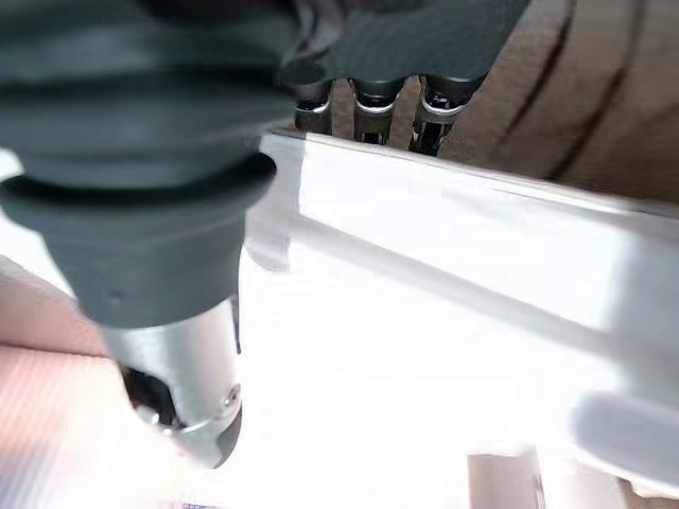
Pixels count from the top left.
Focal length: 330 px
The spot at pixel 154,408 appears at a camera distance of 12 cm.
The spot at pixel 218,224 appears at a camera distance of 8 cm.
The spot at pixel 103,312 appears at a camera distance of 9 cm.
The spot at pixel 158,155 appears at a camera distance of 7 cm.
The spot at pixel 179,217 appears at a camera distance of 8 cm.
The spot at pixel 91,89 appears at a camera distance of 6 cm.
